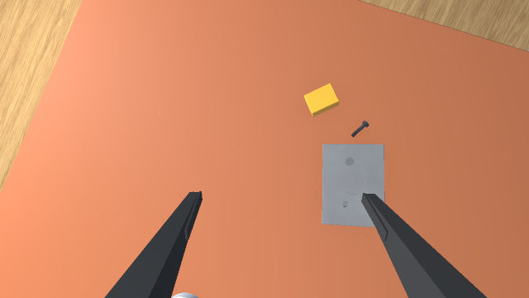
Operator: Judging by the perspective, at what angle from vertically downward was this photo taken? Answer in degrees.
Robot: 12
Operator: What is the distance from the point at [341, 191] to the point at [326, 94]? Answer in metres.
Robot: 0.158
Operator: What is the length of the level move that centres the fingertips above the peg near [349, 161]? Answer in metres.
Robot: 0.066
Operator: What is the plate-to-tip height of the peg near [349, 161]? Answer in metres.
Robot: 0.019
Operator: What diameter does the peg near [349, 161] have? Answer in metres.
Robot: 0.012
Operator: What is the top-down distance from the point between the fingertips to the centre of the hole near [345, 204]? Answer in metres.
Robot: 0.070
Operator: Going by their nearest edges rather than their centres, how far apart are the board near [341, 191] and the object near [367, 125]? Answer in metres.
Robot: 0.012
